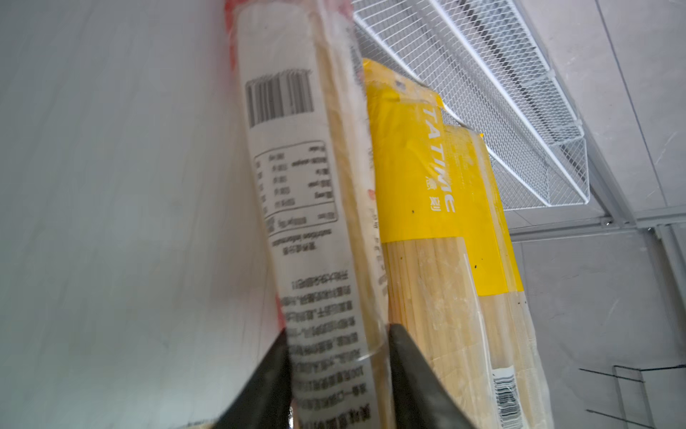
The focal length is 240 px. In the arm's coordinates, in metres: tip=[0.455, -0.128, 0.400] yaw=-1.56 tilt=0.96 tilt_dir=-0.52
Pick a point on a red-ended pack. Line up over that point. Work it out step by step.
Red-ended pack: pixel (308, 186)
Where the gripper would land: (340, 342)
Gap right in the picture ≈ -0.028 m
Gap up in the picture ≈ 0.048 m
Picture right, in the arm's axes = (cos(yaw), sin(yaw)) = (cos(-1.56), sin(-1.56)) = (0.011, -1.000)
Picture up, in the arm's axes = (-sin(yaw), cos(yaw)) = (1.000, 0.011)
Move = gap right * picture right + gap up * picture up = -0.028 * (0.011, -1.000) + 0.048 * (1.000, 0.011) = (0.048, 0.029) m
Target = tip + move = (0.455, -0.128) + (0.048, 0.029) = (0.503, -0.099) m
Distance to move = sqrt(0.048^2 + 0.029^2) = 0.056 m
Already lined up (within 0.02 m)? 0.056 >= 0.02, so no
